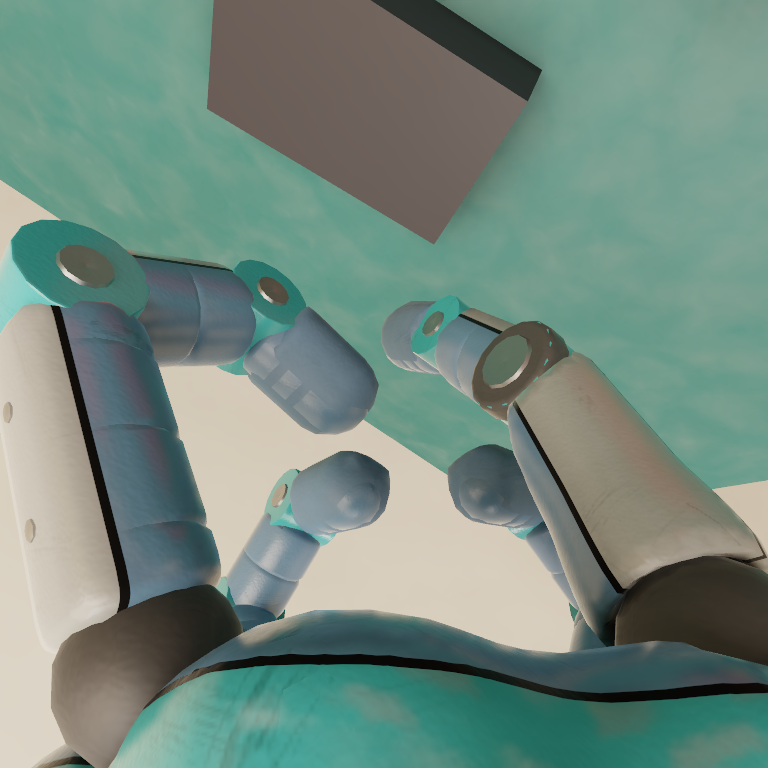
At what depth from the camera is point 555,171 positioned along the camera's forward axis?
34.5 cm

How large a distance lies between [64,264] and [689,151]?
0.34m

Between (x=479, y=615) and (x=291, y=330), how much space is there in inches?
36.60

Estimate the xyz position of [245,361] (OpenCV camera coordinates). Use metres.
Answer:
(-0.022, -0.004, 0.085)

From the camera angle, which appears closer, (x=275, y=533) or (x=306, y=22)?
(x=275, y=533)

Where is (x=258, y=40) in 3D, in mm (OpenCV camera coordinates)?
(-73, -200, 314)

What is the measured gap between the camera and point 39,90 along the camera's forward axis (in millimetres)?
463

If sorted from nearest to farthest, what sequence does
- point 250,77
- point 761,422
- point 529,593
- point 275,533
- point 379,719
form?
point 379,719
point 275,533
point 250,77
point 761,422
point 529,593

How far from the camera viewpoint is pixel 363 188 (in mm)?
370

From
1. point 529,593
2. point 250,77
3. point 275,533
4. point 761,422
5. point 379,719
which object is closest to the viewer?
point 379,719

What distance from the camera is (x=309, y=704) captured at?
1.19 inches

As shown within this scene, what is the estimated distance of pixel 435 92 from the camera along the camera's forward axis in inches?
11.74

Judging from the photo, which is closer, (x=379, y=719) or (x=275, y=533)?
(x=379, y=719)

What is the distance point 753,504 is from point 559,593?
0.75 metres

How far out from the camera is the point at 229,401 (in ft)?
2.68

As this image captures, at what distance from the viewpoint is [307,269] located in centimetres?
51.7

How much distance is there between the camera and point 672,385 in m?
0.46

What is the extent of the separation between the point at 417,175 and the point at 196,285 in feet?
0.99

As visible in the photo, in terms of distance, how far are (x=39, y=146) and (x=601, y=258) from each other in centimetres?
52.8

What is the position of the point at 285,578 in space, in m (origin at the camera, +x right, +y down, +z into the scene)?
(-0.021, 0.042, 0.116)

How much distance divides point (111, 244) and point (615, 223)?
14.11 inches

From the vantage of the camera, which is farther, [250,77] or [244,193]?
[244,193]

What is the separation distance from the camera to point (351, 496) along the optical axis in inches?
4.06
